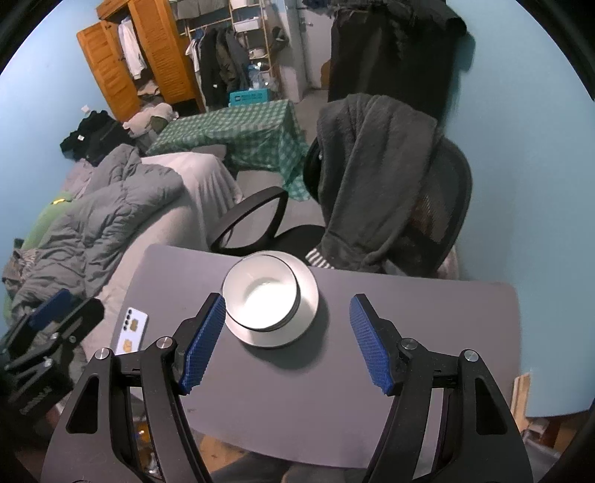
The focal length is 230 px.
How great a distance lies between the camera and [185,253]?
1.576ft

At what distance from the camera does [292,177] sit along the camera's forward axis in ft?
4.772

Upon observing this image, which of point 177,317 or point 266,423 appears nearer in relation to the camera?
point 266,423

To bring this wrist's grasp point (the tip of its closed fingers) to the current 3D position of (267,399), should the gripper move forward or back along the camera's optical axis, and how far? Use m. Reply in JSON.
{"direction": "forward", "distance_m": 0.181}

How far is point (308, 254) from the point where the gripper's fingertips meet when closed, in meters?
0.558

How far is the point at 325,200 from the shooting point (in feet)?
2.019

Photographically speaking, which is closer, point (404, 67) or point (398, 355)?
point (398, 355)

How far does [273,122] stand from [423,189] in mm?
1141

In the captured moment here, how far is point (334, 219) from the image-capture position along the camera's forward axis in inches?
24.65

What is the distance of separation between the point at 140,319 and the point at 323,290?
1.276ft

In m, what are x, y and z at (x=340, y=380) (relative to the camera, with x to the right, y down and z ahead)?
(0.081, 0.229, 0.315)

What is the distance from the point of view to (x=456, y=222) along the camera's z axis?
0.350 meters

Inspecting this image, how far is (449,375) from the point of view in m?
0.059

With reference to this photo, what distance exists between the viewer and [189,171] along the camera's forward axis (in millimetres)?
1000

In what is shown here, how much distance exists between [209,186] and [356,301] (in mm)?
1098

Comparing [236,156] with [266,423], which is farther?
[236,156]

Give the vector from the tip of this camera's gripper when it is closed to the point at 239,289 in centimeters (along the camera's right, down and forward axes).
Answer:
(-7.6, 3.8, 19.8)

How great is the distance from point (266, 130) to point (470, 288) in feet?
4.332

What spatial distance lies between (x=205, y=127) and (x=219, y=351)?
1.508 m

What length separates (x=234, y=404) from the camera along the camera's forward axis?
30.6 cm

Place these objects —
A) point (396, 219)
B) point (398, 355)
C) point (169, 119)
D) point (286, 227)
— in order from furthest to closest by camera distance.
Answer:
1. point (169, 119)
2. point (286, 227)
3. point (396, 219)
4. point (398, 355)

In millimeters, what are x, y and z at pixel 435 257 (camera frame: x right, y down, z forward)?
(302, 40, 410)

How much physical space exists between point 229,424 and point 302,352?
18.8 cm

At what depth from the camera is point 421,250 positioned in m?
0.464

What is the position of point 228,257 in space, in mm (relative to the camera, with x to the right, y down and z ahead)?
(-128, 38, 463)

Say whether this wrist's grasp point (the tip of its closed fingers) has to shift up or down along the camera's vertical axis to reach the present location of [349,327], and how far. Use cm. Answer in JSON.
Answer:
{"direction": "down", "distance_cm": 11.3}

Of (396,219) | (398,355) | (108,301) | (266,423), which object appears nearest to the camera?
(398,355)
